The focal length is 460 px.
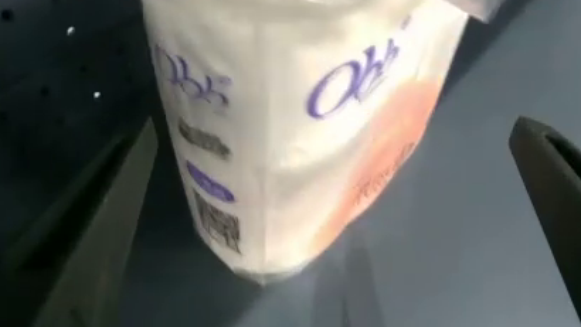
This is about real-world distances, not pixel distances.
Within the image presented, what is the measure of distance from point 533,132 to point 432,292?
13.8cm

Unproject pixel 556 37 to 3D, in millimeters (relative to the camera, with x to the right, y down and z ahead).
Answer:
(214, -102, 362)

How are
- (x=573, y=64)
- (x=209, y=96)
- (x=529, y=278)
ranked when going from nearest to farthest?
(x=209, y=96)
(x=529, y=278)
(x=573, y=64)

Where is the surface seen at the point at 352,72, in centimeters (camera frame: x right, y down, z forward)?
(1.9, -2.7, 13.5)

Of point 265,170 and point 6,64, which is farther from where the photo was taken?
point 6,64

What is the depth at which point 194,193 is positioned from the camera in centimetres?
19.5

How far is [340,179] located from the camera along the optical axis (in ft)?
0.617

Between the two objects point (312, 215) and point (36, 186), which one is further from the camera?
point (36, 186)

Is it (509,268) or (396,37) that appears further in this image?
(509,268)

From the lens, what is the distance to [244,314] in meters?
0.229

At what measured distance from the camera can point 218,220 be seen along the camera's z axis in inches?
7.85

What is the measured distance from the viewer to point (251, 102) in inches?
5.19

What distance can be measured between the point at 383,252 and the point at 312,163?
0.107 metres

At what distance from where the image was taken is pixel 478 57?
0.348 m

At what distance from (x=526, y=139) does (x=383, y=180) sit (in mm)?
130

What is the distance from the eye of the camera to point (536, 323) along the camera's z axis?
0.723ft

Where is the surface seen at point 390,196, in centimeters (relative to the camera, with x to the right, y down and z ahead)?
(5.9, 1.9, 27.0)

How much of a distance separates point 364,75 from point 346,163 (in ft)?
0.154

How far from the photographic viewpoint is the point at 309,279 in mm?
240

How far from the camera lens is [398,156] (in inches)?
9.81

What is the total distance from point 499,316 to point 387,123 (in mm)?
114

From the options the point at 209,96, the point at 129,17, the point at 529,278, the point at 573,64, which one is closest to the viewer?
the point at 209,96

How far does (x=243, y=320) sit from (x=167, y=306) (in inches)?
1.52
